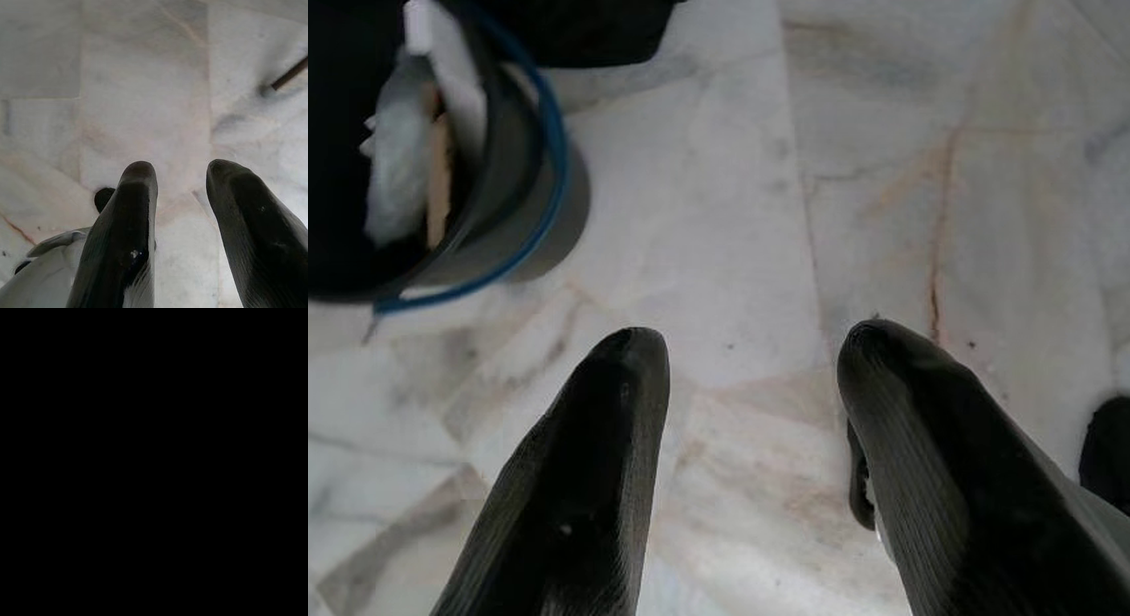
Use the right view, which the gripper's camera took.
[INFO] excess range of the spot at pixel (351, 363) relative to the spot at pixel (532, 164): 0.279 m
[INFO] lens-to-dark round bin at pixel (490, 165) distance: 0.438 m
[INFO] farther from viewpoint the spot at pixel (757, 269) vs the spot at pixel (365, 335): the spot at pixel (365, 335)
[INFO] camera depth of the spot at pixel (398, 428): 0.796 m
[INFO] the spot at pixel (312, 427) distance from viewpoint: 0.829 m
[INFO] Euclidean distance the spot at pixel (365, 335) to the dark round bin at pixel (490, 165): 0.523 m
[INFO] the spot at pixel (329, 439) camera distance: 0.824 m
